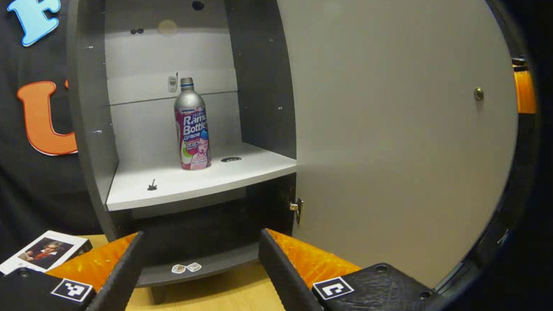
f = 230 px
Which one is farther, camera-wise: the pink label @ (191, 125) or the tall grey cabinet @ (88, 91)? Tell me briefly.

The pink label is deeper.

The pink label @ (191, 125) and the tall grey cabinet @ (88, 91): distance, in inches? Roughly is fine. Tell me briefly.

Estimated: 8 inches.

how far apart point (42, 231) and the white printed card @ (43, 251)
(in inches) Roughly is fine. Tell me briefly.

~14 inches

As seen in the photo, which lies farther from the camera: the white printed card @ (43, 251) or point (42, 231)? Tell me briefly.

Probably point (42, 231).

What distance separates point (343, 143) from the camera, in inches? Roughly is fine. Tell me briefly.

It's about 13 inches away.

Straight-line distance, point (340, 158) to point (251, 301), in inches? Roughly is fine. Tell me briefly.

roughly 16 inches

